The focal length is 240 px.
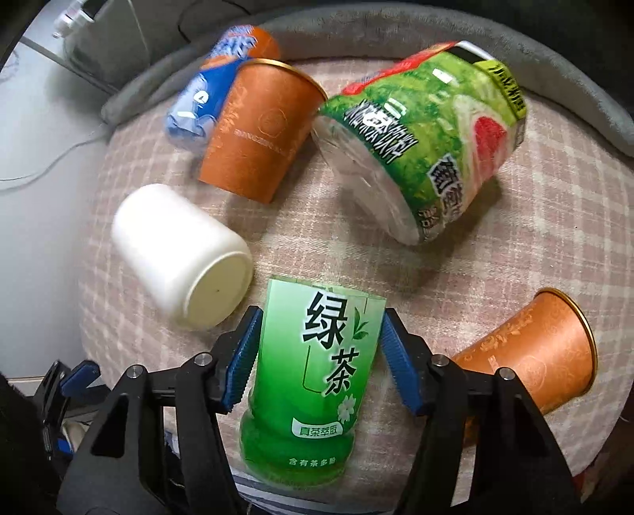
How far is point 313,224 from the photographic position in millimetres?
162

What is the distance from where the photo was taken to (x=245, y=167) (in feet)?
0.42

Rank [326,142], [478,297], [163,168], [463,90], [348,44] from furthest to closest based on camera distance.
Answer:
[163,168], [348,44], [478,297], [326,142], [463,90]

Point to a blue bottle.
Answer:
(206, 99)

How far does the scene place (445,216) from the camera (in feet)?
0.28

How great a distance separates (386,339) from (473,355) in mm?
45

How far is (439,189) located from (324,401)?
3.67 inches

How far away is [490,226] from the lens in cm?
12.8

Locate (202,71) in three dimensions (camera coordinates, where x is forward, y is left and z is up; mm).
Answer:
(141, 93, 145)

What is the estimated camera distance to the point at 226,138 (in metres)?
0.12

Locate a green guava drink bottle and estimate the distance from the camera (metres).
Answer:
[428,139], 0.069 metres

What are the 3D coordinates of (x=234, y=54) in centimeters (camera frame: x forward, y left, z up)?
(14.3, 6.9, 16.2)

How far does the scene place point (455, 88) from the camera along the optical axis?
0.223 feet

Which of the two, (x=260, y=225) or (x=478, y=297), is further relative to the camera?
(x=260, y=225)

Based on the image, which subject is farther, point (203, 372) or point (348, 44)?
point (348, 44)

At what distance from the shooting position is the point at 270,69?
11.2 cm

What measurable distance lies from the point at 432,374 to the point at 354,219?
0.11m

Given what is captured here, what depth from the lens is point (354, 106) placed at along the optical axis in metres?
0.07
